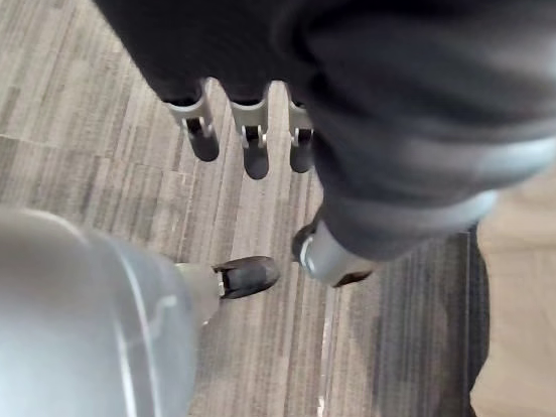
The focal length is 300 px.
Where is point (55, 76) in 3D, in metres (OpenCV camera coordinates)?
(-0.394, -0.236, 0.556)

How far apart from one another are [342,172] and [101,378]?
0.161 metres

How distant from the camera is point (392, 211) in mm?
69

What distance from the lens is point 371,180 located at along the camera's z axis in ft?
0.217

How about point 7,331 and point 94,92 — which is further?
point 94,92

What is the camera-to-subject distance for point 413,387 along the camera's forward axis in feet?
1.916

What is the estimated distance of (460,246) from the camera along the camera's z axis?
0.662 meters

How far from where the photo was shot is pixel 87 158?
1.776 feet

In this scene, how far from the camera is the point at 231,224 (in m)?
0.573

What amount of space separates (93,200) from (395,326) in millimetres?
606

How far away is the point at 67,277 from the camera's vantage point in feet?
0.515

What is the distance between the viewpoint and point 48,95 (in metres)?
0.547

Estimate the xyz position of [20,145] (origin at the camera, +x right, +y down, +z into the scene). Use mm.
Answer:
(-429, -105, 525)

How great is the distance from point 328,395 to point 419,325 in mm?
228

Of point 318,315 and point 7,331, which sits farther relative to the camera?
point 318,315

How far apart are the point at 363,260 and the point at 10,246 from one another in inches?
6.39

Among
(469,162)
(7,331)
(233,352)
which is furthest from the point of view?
(233,352)

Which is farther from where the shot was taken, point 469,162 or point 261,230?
point 261,230

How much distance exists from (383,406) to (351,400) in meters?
0.067

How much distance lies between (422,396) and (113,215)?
67.1 centimetres

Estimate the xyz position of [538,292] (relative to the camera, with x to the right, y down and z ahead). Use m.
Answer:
(0.327, 0.106, 0.367)

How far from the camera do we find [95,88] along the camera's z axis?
565 mm

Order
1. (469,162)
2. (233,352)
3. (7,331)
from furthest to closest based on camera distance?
(233,352), (7,331), (469,162)
